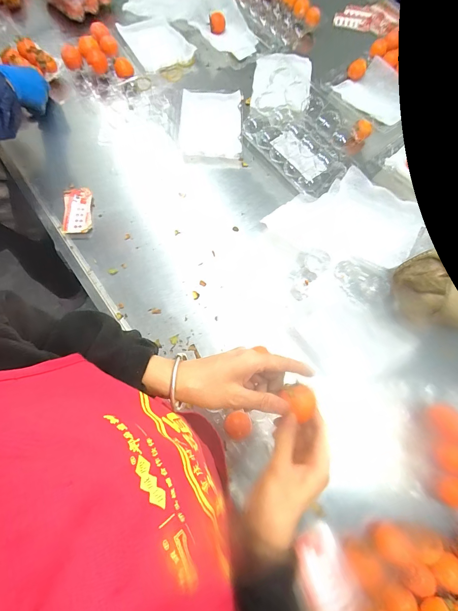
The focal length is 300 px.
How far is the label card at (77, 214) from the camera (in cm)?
62.7
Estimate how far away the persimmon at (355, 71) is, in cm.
74.6
